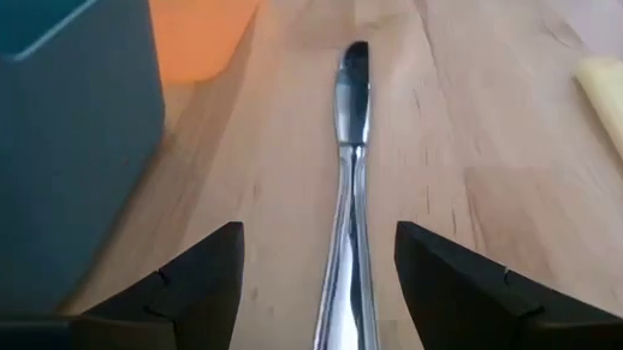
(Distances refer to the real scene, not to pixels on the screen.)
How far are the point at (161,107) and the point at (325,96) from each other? Roughly 3.3 in.
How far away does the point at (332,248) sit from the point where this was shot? Depth: 5.6 in.
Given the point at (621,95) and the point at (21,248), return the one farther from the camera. The point at (621,95).
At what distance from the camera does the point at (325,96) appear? Close to 8.3 in.
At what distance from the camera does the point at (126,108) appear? The depth is 5.8 in.
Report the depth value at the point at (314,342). 4.6 in, roughly.
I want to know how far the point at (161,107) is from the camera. The camera is 7.2 in from the point at (161,107).
